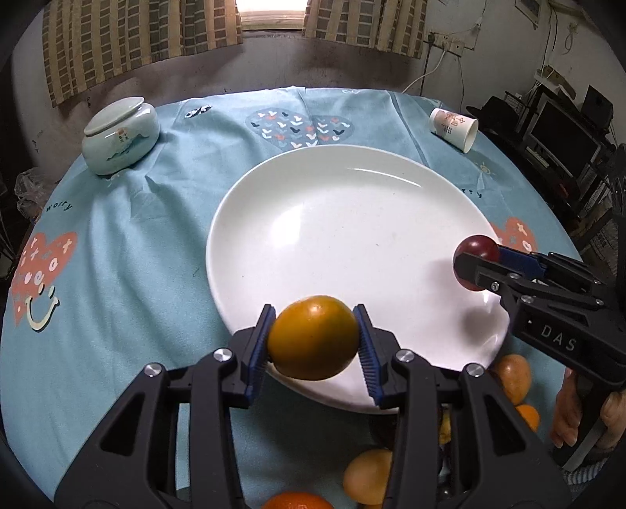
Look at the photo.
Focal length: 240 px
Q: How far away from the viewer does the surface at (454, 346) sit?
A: It's about 14.5 centimetres away.
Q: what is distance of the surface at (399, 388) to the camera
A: About 6.2 centimetres from the camera.
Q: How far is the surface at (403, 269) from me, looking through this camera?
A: 19.1 centimetres or so.
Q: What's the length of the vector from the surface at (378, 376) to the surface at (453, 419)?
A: Best guess: 3.3 centimetres.
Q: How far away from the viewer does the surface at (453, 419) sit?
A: The depth is 5.4 centimetres.
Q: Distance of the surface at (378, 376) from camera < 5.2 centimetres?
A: No.
